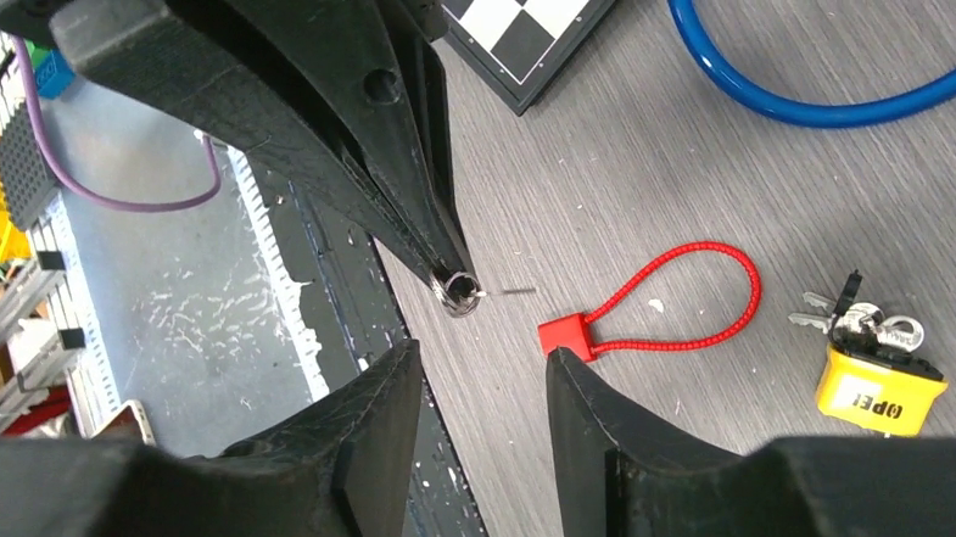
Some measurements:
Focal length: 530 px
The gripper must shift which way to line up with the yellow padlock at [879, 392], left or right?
right
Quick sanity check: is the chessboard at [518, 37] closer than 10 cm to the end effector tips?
No.
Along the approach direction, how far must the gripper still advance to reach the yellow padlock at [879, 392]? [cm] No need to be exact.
4
